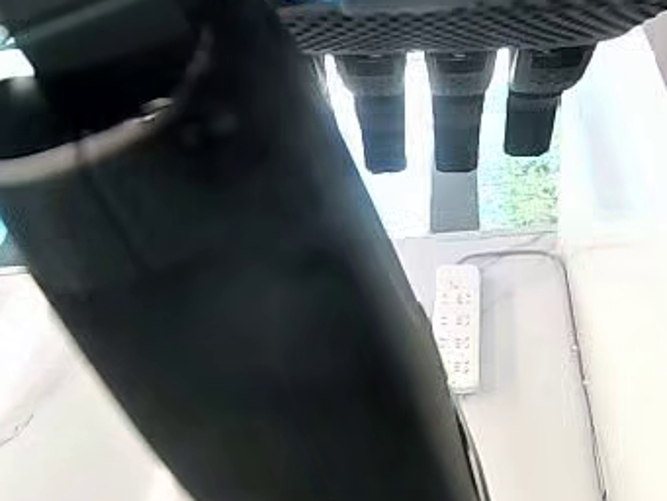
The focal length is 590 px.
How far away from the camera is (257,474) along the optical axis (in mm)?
67

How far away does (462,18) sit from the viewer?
2.84 inches

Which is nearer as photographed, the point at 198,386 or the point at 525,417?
the point at 198,386

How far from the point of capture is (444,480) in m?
0.075

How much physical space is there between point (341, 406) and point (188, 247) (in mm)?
23

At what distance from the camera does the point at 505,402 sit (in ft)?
2.478

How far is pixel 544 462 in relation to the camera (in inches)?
27.48

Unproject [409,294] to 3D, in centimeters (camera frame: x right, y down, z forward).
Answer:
(0.9, 0.6, 7.3)

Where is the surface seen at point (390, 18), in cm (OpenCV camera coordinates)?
(0.7, -3.0, 7.4)

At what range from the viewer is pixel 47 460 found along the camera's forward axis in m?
0.863

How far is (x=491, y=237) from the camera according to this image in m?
0.925

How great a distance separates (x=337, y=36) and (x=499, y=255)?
857 millimetres

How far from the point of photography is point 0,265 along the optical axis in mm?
1285

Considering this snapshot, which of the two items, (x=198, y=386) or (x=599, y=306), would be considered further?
(x=599, y=306)

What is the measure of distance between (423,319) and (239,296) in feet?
0.097

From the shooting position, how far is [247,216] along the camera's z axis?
5.5cm

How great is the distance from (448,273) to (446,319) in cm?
8.3

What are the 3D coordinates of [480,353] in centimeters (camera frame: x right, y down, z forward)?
(20.3, 14.3, 80.7)

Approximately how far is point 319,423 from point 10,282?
1.192m

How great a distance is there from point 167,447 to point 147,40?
1.60 inches

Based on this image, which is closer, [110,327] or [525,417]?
[110,327]
